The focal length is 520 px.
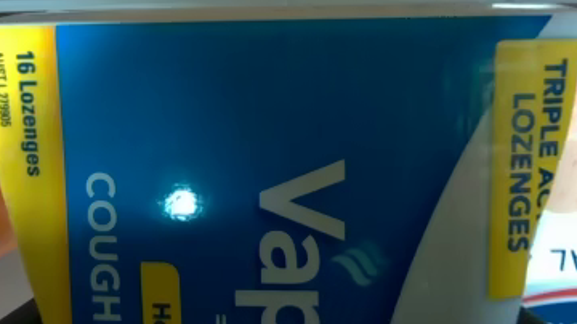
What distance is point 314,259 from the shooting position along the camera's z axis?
0.221 feet

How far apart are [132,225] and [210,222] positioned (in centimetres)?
1.0

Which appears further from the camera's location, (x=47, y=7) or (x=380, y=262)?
(x=47, y=7)

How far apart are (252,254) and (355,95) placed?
0.024 meters

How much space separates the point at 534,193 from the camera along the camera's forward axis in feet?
0.211

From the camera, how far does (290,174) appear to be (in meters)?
0.064

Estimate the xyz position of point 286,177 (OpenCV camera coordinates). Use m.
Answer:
(0.000, 0.002, 0.064)

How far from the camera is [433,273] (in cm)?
6.7

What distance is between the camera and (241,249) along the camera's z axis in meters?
0.067

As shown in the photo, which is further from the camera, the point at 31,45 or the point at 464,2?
the point at 464,2

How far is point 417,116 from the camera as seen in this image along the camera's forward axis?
0.061 meters

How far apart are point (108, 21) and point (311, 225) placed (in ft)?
0.116

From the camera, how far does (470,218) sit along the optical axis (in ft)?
0.213

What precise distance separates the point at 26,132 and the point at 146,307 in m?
0.028

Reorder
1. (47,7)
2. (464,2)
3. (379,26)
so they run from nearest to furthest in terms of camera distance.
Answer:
(379,26)
(464,2)
(47,7)

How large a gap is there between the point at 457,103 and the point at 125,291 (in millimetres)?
48

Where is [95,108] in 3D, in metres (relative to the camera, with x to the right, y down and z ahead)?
(-0.024, -0.007, 0.063)

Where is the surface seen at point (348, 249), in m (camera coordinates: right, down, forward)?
(0.007, 0.011, 0.067)

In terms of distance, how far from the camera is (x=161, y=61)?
0.199ft

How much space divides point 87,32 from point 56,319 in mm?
39

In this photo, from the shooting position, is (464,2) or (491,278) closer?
(491,278)

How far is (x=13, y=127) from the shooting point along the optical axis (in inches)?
2.58

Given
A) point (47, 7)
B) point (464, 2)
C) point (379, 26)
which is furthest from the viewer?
point (47, 7)
